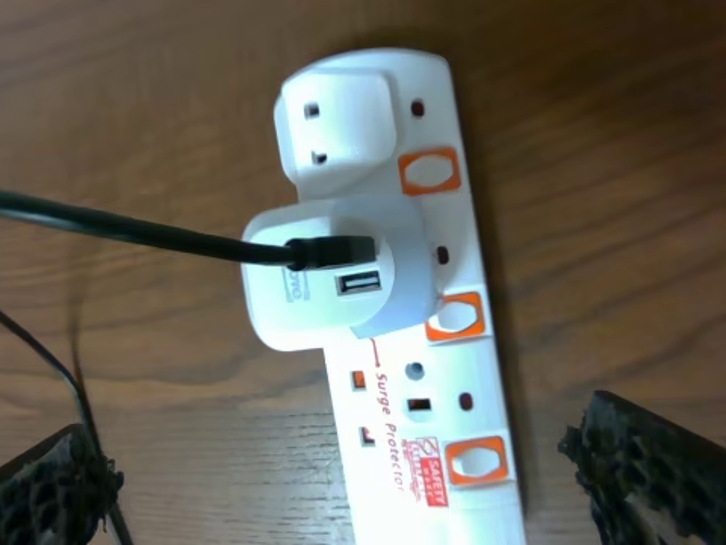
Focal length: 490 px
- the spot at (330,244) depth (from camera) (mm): 133
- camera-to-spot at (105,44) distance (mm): 254
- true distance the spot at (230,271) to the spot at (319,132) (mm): 89
